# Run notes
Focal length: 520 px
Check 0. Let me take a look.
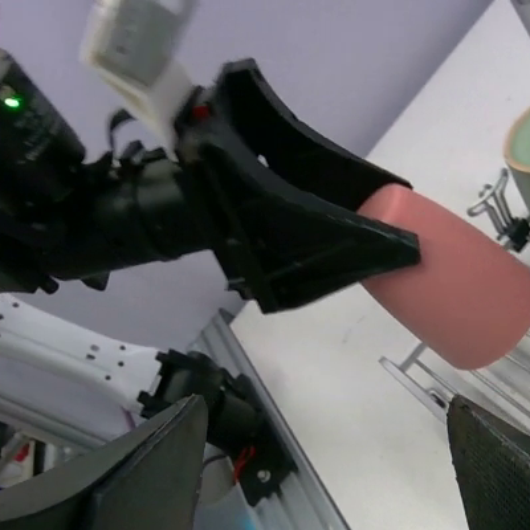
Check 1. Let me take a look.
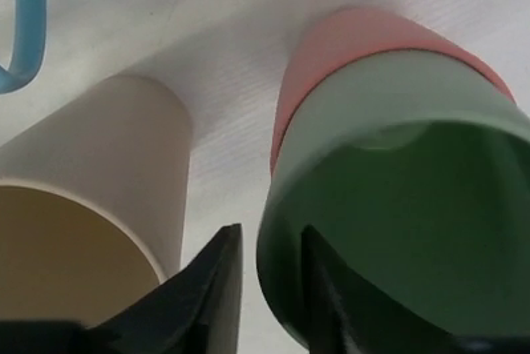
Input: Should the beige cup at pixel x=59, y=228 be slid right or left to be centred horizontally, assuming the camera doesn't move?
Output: Right
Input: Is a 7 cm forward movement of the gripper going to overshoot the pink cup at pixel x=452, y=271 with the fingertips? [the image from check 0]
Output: Nope
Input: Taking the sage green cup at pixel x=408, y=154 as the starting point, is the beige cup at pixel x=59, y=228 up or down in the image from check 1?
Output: Down
